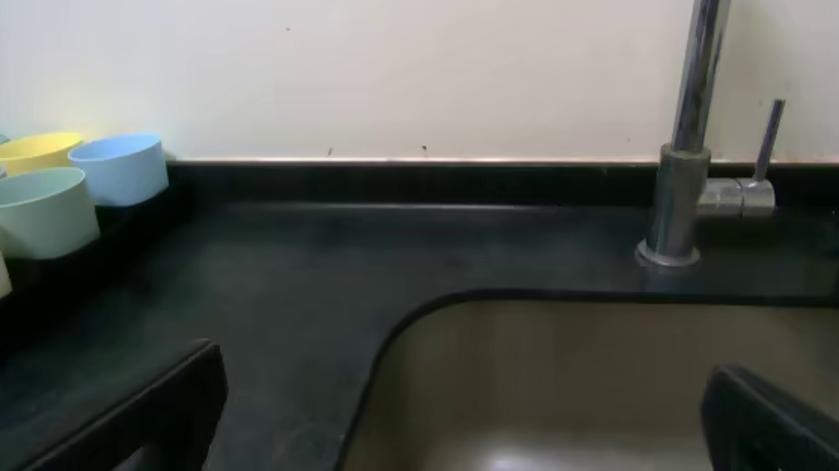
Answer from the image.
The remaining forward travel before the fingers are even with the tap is 28.1 centimetres.
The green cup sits 41.8 centimetres from the gripper's fingertips.
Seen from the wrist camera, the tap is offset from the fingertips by 16.0 centimetres right.
